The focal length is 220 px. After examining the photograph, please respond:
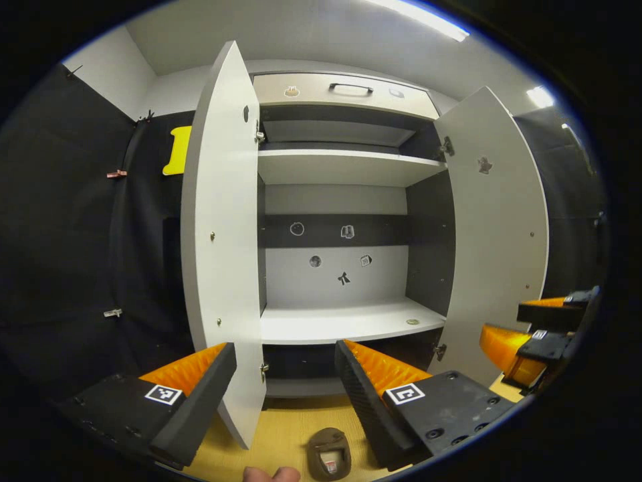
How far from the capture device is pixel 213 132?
17.4 cm

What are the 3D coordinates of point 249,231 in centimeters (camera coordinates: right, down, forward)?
(-12.2, -1.9, 35.0)

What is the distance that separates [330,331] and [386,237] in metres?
0.423

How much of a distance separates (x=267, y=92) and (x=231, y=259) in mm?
483

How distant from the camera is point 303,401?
49.1 cm

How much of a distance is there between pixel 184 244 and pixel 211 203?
0.058m

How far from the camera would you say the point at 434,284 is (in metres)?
0.557

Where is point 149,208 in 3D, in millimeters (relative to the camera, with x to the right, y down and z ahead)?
(-749, -172, 713)

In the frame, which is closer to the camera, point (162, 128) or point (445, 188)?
point (445, 188)

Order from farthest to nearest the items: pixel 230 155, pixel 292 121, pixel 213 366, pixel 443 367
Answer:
pixel 292 121, pixel 443 367, pixel 230 155, pixel 213 366

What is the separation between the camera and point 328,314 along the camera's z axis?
1.874 feet

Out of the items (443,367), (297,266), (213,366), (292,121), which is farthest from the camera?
(297,266)

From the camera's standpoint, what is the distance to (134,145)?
66.1 centimetres

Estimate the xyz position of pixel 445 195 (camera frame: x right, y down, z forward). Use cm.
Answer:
(35.1, -14.1, 50.8)

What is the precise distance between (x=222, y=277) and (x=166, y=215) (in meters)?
0.795

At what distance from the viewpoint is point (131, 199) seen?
668 mm

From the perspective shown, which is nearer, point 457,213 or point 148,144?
point 457,213

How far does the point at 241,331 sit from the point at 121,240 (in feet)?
2.814

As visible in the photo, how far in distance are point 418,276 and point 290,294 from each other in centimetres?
43.4

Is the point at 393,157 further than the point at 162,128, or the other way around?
the point at 162,128

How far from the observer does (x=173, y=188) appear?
0.760 metres

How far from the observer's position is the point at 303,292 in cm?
69.5

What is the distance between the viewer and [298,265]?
0.695m
